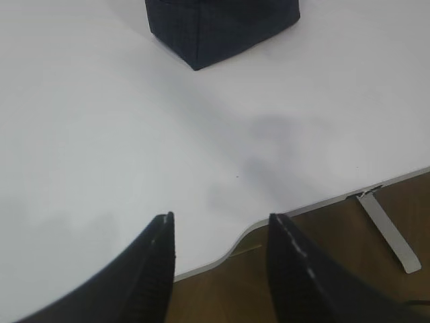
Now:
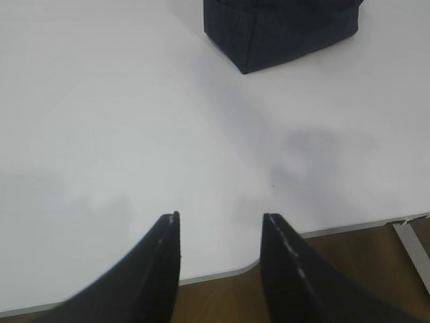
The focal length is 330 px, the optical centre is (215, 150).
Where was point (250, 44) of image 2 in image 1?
[198, 40]
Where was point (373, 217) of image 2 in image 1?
[334, 193]
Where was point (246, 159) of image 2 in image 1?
[208, 154]
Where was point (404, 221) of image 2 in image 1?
[362, 192]
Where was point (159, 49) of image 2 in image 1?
[106, 53]
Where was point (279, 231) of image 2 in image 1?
on the gripper
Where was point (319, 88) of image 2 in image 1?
[270, 77]
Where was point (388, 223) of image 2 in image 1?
[348, 196]
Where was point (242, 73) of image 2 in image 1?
[194, 69]
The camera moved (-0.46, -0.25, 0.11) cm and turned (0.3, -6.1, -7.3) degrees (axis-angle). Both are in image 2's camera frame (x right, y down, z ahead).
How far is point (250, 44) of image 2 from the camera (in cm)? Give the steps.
In image 1: (198, 40)
Lens distortion: small
Corrected for the turn = (198, 40) rotated by (-0.3, 6.1, 7.3) degrees = (247, 43)
Shift in x = 247 - 250 = -3 px, too small to triangulate
Estimated depth ≈ 52.3 cm
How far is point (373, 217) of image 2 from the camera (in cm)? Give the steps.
In image 1: (334, 193)
Lens distortion: small
Corrected for the turn = (334, 193) rotated by (-0.3, 6.1, 7.3) degrees = (368, 214)
Shift in x = 368 - 373 = -5 px, too small to triangulate
Estimated depth ≈ 42.1 cm
